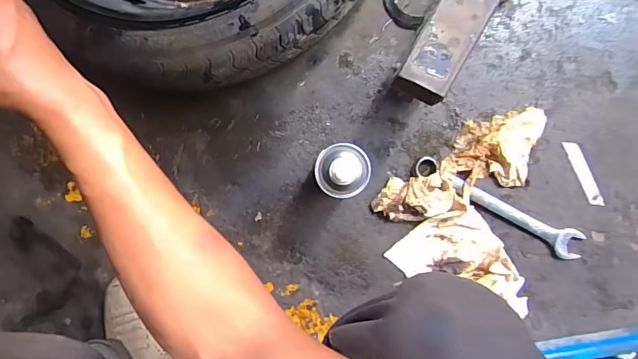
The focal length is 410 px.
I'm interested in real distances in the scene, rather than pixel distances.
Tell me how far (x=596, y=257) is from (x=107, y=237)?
668 millimetres

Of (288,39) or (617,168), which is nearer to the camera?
(288,39)

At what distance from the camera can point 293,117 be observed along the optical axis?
2.091 ft

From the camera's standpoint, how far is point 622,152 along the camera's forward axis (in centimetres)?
63.5

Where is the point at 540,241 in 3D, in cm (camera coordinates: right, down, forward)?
(32.3, 9.1, 64.5)

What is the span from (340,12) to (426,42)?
134 mm

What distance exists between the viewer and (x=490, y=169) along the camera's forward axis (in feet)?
2.09

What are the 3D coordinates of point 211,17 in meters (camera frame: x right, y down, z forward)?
(-0.137, -0.203, 0.500)

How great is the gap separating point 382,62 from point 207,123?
0.944ft

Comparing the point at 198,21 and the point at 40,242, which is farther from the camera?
the point at 40,242

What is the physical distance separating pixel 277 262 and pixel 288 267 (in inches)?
0.70

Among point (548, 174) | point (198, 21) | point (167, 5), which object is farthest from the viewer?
point (548, 174)

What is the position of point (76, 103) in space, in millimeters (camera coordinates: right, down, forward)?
(-176, -55, 280)

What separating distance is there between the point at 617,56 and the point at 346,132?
1.292ft

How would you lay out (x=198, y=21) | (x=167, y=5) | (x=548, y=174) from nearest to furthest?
(x=198, y=21)
(x=167, y=5)
(x=548, y=174)

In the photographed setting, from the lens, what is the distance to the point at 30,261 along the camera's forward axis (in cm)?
66.1

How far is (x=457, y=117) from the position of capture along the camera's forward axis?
0.64 metres

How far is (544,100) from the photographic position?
0.64 m

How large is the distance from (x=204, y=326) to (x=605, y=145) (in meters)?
0.68

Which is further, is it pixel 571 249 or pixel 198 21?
pixel 571 249

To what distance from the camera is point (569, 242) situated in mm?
659

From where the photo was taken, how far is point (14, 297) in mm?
666

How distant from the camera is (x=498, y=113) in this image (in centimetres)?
63.9
